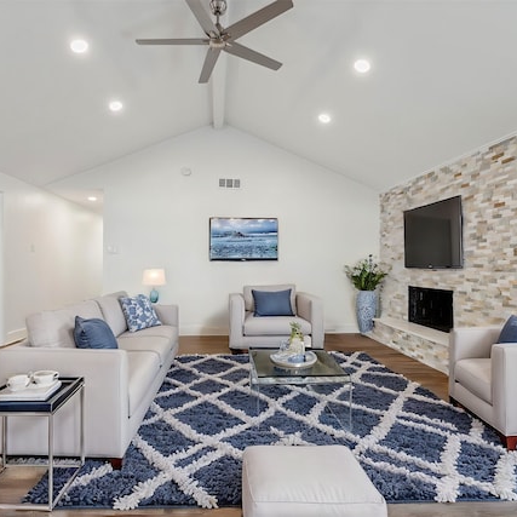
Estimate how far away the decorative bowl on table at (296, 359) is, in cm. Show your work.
Endpoints: (270, 359), (317, 360)
Physical size ~ 37.6 cm
Size in the image = sqrt((317 - 270)**2 + (360 - 359)**2) = 47 px
Focal length ~ 350 px
Depth = focal length * physical size / size in the image = 350 * 37.6 / 47 = 280.0 cm
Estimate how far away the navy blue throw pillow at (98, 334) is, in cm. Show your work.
Endpoints: (73, 335), (115, 336)
Physical size ~ 28.7 cm
Size in the image = sqrt((115 - 73)**2 + (336 - 335)**2) = 42 px
Depth = focal length * physical size / size in the image = 350 * 28.7 / 42 = 239.2 cm
